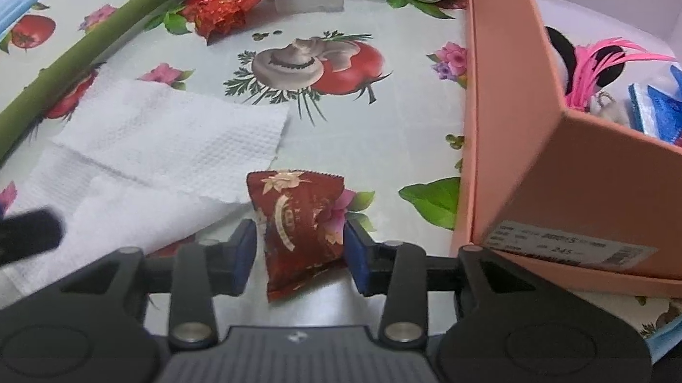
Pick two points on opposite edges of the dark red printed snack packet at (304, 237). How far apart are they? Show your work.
Real size ≈ 4.9 cm
Opposite edges: (293, 170), (312, 278)
Size in the image = √((312 - 293)² + (278 - 170)²) = 110 px
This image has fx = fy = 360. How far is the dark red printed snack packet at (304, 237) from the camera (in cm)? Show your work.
Depth = focal length · real size / size in the image = 360 · 4.9 / 110 = 16.0 cm
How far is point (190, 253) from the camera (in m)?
0.10
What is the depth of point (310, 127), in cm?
24.0
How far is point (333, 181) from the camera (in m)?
0.17
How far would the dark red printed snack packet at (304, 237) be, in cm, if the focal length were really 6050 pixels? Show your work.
Depth = focal length · real size / size in the image = 6050 · 4.9 / 110 = 269.5 cm
